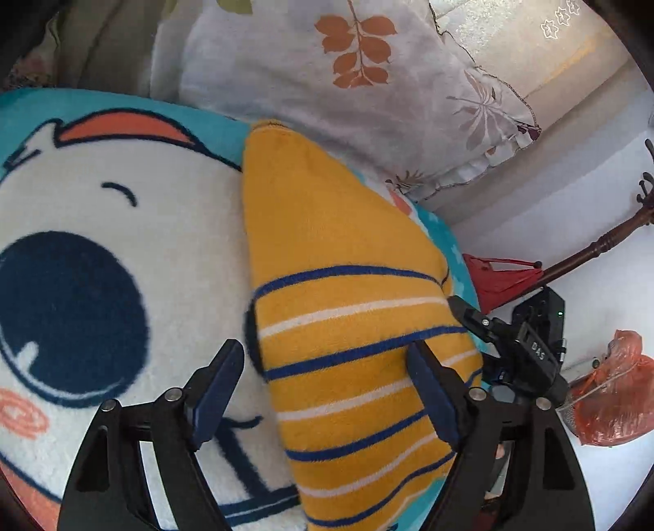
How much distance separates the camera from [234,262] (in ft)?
0.489

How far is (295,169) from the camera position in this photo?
14.8 cm

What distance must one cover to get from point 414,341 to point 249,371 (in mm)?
89

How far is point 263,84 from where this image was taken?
0.543 feet

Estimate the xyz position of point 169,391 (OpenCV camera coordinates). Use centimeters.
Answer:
(-5.4, 4.0, 6.8)

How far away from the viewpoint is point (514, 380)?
0.176m

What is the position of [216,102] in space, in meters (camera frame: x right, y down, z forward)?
(-0.102, -0.162, 0.178)

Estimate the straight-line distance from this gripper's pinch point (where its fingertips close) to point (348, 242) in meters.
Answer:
0.053

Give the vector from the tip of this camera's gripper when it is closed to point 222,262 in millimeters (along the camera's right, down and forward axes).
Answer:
(-62, -42, 13)

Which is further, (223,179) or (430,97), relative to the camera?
(430,97)

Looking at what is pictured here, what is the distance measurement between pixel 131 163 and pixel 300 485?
21.5 cm

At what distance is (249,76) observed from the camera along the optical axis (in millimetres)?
155

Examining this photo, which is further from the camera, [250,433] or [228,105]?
[228,105]

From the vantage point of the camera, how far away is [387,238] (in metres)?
0.151

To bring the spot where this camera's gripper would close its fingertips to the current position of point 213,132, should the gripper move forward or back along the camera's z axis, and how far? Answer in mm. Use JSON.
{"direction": "forward", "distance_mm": 47}

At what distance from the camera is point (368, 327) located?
11.0 centimetres

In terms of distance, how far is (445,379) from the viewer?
79 mm

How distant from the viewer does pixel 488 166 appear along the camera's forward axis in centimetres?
31.2

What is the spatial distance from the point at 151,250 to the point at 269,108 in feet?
0.554

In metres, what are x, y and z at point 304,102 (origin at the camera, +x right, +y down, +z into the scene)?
(-0.019, -0.158, 0.191)

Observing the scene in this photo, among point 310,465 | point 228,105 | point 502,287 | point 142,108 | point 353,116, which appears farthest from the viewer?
point 502,287

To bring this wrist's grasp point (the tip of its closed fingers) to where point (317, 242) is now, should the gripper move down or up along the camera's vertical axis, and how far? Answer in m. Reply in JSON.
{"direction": "up", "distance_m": 0.051}

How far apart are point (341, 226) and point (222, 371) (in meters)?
0.093

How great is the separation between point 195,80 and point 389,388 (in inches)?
10.75

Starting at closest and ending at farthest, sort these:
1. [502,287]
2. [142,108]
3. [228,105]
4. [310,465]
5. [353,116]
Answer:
[310,465] < [142,108] < [228,105] < [353,116] < [502,287]

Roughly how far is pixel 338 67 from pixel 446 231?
424 mm

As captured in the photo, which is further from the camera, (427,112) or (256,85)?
(427,112)
